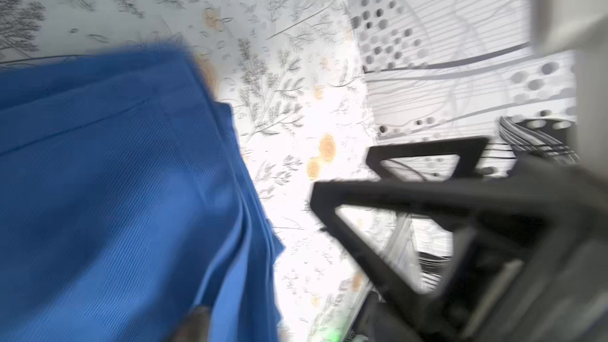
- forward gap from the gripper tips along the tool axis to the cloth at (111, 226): 4.5cm
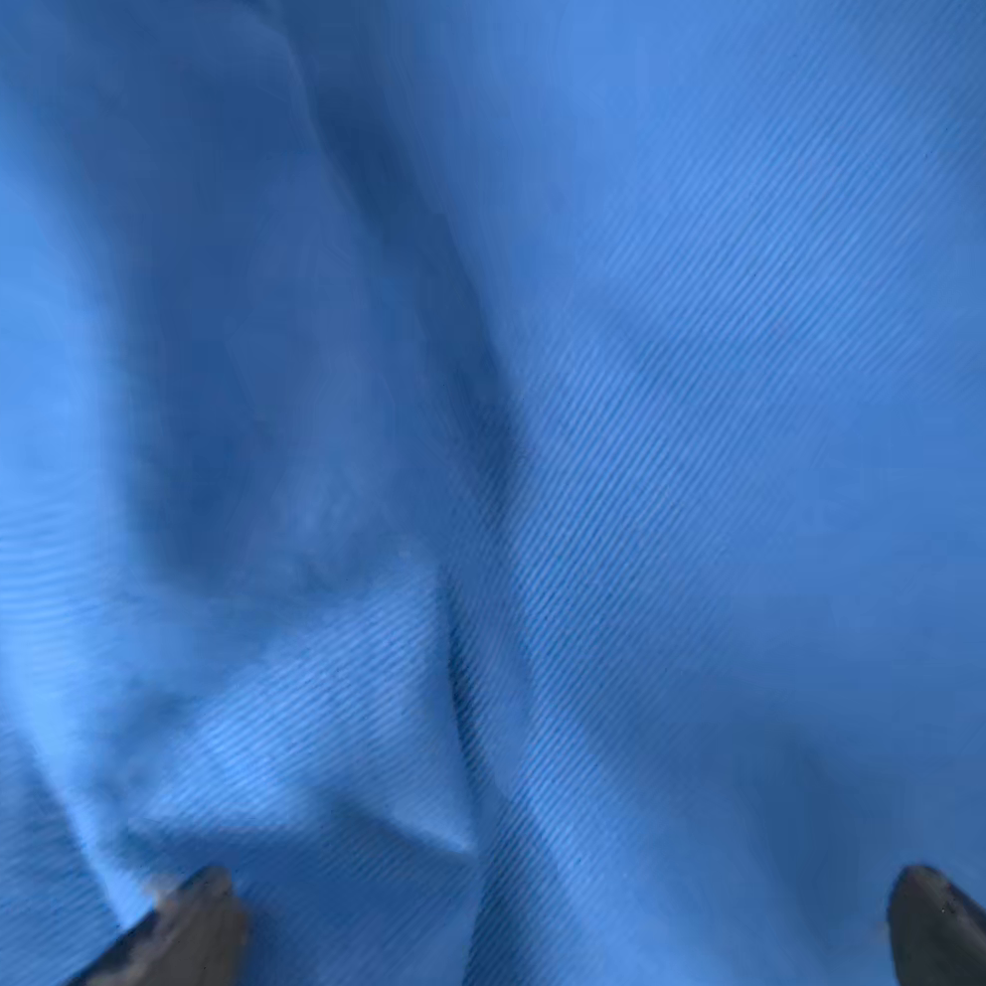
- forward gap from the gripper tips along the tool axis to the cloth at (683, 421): 3.8cm
